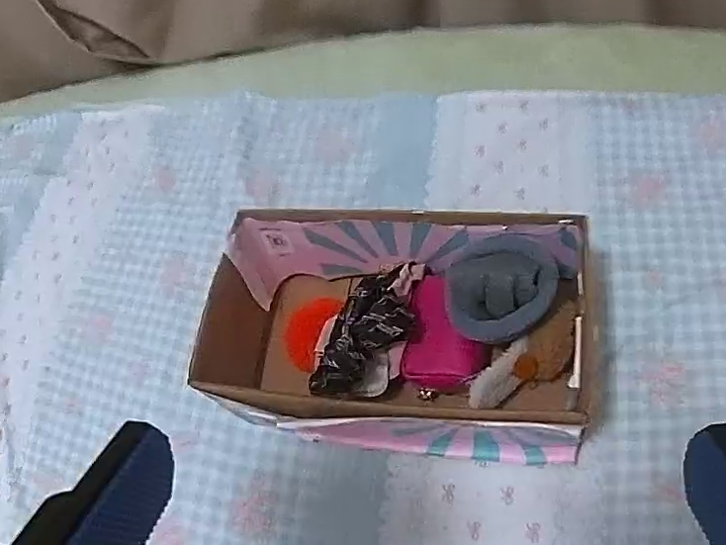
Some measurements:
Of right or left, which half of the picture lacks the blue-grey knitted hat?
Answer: left
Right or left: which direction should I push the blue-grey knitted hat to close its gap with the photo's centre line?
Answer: left
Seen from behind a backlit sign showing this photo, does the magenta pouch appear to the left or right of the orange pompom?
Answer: left
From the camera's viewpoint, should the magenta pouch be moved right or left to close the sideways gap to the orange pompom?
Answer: left
